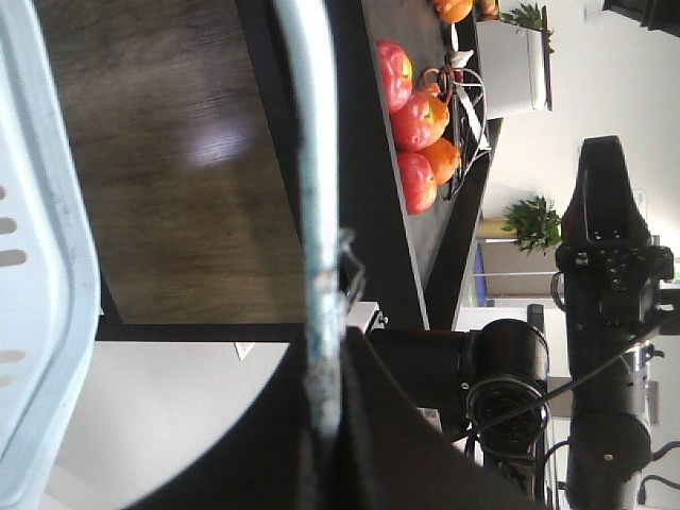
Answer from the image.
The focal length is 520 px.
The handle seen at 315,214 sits 8.3 cm from the camera.
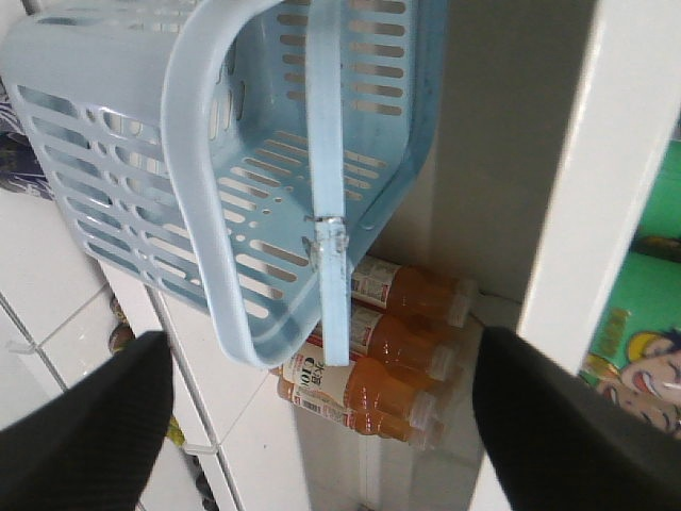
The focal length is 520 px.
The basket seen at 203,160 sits 20.9 cm from the camera.
